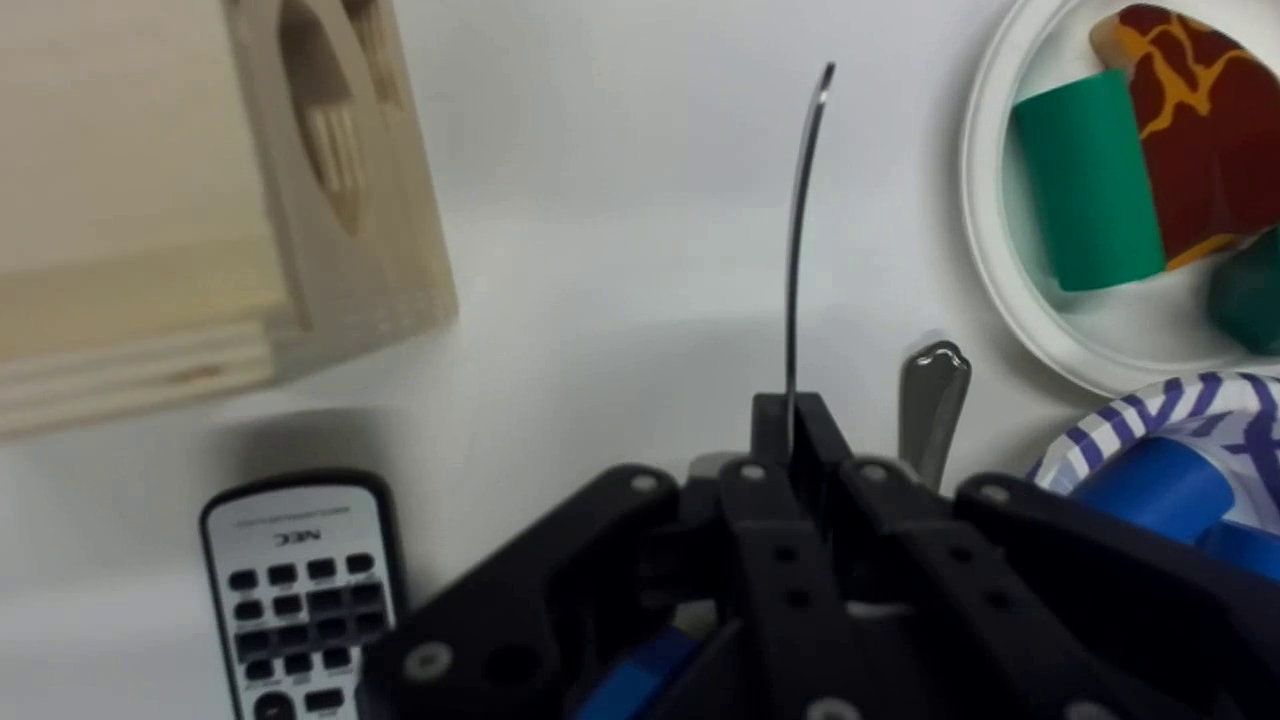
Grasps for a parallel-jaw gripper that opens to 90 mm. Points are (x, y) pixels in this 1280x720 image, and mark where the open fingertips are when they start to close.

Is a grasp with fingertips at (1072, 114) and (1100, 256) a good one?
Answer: No

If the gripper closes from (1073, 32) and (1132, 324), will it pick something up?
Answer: Yes

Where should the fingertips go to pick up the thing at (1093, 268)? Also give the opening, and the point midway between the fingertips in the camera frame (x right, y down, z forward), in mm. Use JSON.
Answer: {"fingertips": [[1060, 41], [1124, 321]], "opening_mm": 87, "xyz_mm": [135, -53, 222]}

